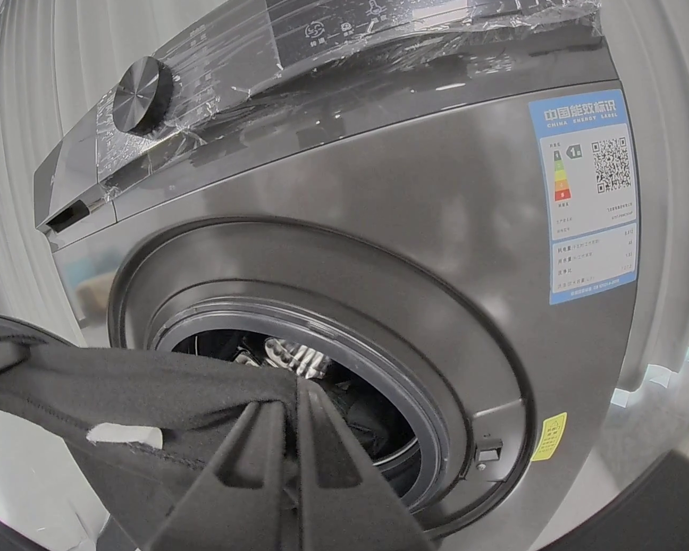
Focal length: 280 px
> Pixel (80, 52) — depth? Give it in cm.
about 47.1 cm
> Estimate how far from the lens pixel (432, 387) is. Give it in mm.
about 197 mm
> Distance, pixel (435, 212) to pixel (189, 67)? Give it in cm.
about 18.2 cm
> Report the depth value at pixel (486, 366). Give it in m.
about 0.178 m
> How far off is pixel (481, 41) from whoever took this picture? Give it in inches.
about 4.1 in
